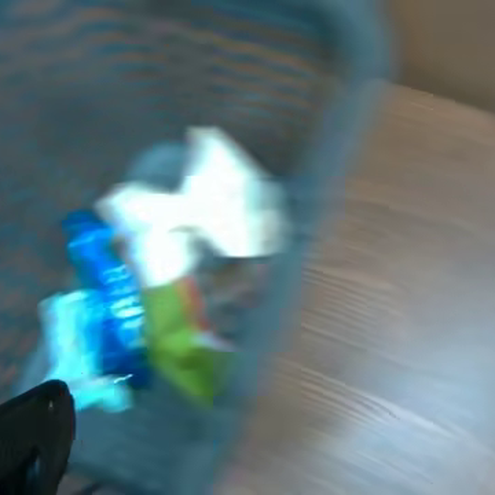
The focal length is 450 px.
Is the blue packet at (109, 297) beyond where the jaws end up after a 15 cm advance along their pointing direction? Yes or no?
Yes

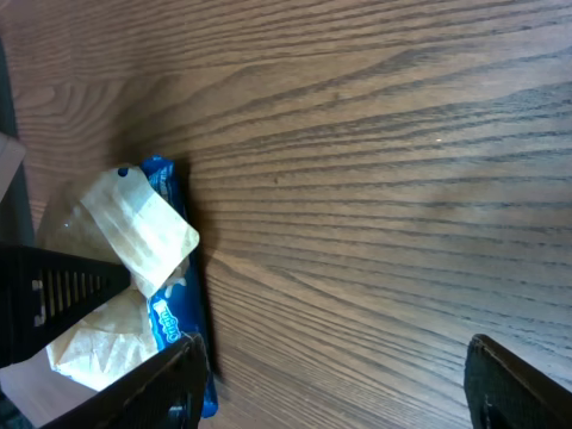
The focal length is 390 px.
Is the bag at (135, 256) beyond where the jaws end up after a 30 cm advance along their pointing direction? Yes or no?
No

